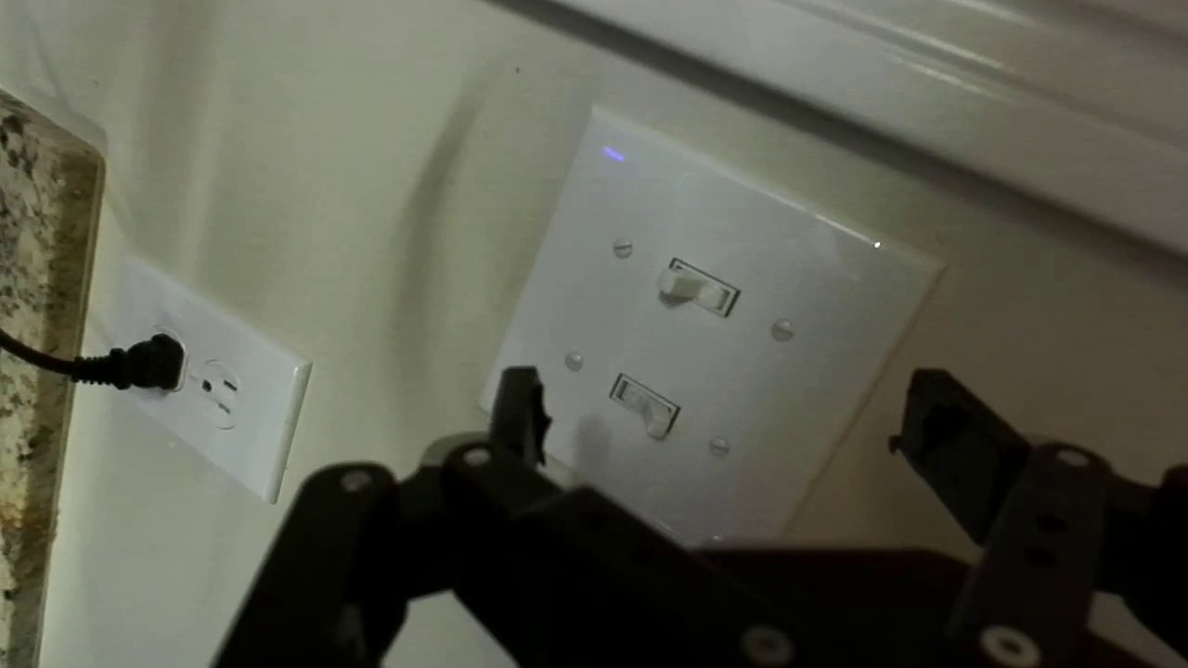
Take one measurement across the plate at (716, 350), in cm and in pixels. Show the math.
Actual size ~ 12.1 cm
Edges: (531, 272), (851, 422)
Size in pixels = sqrt((851 - 531)**2 + (422 - 272)**2) = 353 px
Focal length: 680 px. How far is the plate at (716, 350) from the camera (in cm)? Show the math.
Depth = focal length * actual size / size in pixels = 680 * 12.1 / 353 = 23.3 cm
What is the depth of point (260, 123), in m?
0.29
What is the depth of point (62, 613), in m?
0.42
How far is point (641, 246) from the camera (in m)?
0.23
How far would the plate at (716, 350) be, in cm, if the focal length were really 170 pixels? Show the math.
Depth = focal length * actual size / size in pixels = 170 * 12.1 / 353 = 5.8 cm
